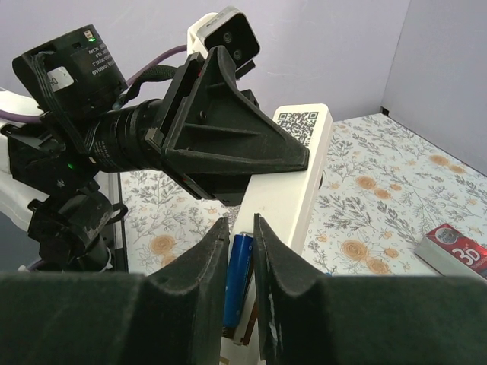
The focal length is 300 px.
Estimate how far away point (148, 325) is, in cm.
3.7
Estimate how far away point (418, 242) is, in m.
0.474
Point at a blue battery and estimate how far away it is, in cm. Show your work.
Pixel: (240, 256)
Edge pixels: (228, 328), (244, 233)
Size in the image = sqrt((244 - 228)^2 + (328 - 233)^2) = 96 px
Physical size: about 4.2 cm
Depth = focal length * physical size / size in the image = 300 * 4.2 / 96 = 13.1 cm
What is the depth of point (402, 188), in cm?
57.8
